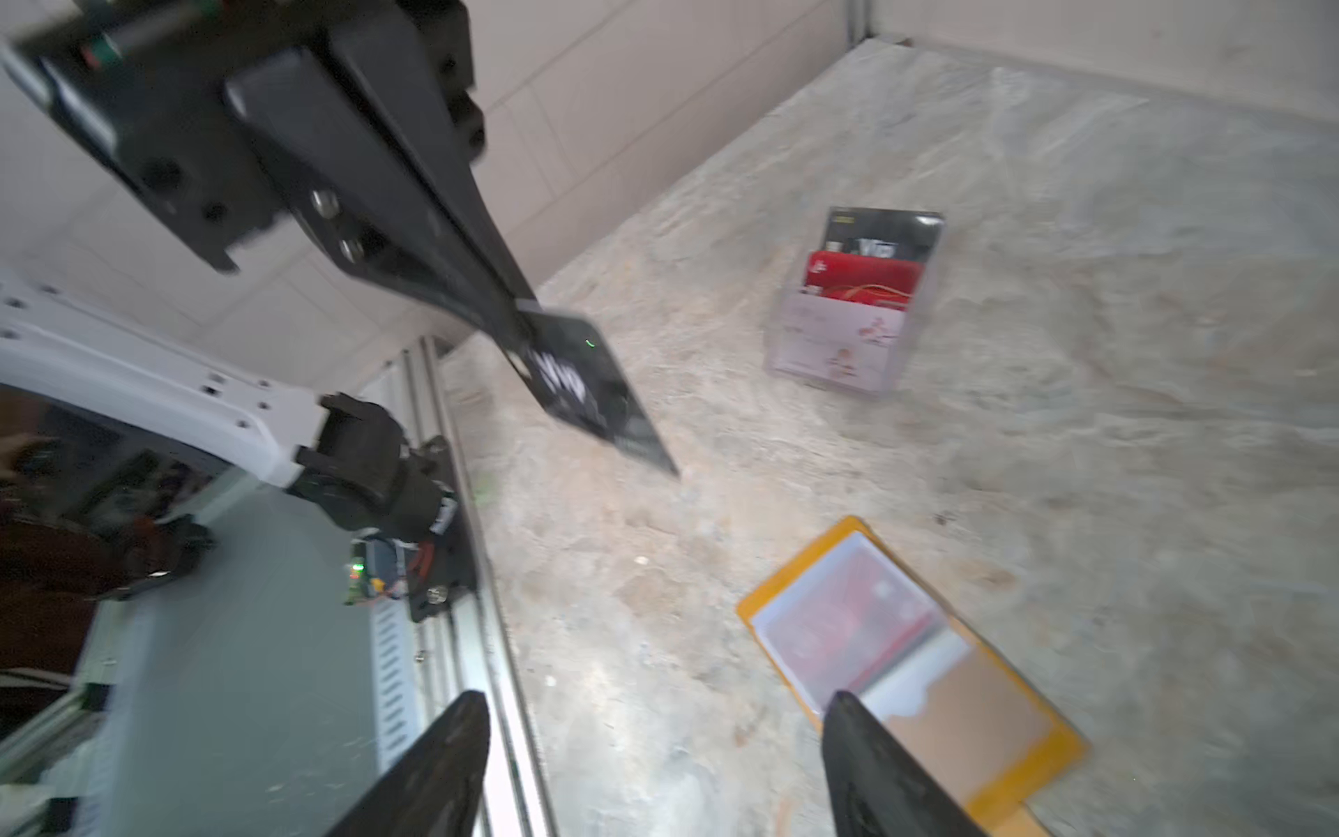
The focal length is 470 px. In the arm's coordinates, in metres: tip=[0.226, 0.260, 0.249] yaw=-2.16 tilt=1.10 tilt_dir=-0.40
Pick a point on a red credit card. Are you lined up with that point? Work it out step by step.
Red credit card: pixel (848, 277)
Where the gripper would land if lowered straight down: (782, 769)
Error right in the image ≈ 0.110 m
Error up in the image ≈ 0.308 m
Image right, in the arm's axes = (cos(yaw), sin(yaw)) = (cos(-2.16), sin(-2.16)) = (-0.556, -0.831)
Image up, in the arm's axes = (-sin(yaw), cos(yaw)) = (0.831, -0.556)
Move = error right * image right + error up * image up = 0.110 * (-0.556, -0.831) + 0.308 * (0.831, -0.556) = (0.195, -0.263) m
Goal = tip + move = (0.226, 0.260) + (0.195, -0.263) = (0.421, -0.003) m
Length of the move = sqrt(0.195^2 + (-0.263)^2) = 0.327 m
Lined up (within 0.02 m)? 0.327 >= 0.02, so no
